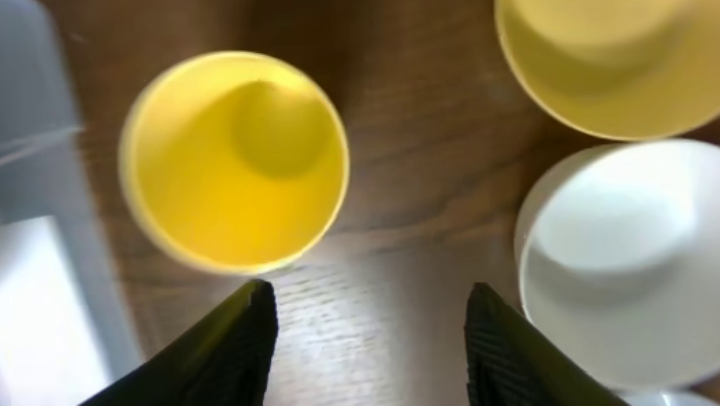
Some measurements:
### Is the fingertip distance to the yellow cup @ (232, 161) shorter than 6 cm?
no

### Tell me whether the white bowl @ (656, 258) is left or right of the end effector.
right

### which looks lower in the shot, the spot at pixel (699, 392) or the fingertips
the spot at pixel (699, 392)

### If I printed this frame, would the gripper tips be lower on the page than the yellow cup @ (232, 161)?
yes

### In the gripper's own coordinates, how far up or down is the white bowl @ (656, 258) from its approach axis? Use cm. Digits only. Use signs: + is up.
-8.3

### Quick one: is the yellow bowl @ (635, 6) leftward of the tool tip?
no

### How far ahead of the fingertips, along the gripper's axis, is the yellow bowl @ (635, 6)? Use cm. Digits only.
15.8

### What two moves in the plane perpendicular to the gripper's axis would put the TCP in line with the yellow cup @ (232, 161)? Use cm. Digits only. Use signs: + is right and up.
[-6.7, -2.8]

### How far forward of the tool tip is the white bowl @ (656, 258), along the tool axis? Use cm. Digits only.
12.8

